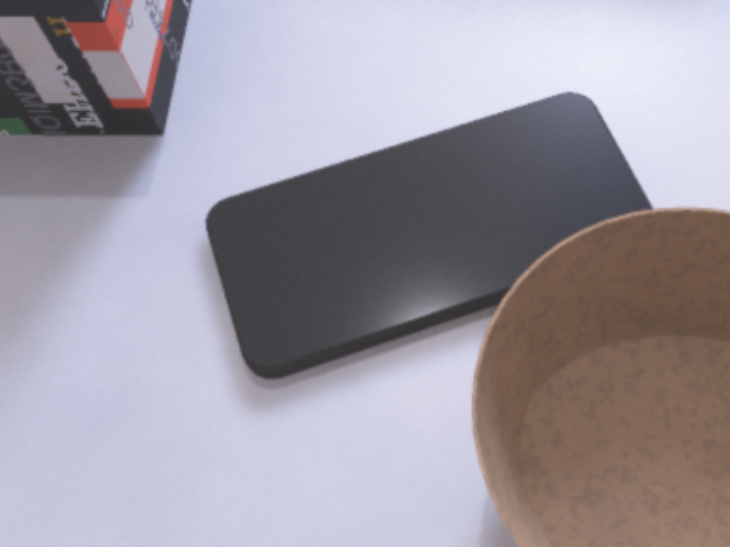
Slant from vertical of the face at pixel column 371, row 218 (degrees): 90
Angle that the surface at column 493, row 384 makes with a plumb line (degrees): 17
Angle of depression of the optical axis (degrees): 60
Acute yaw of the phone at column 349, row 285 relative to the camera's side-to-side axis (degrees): 18
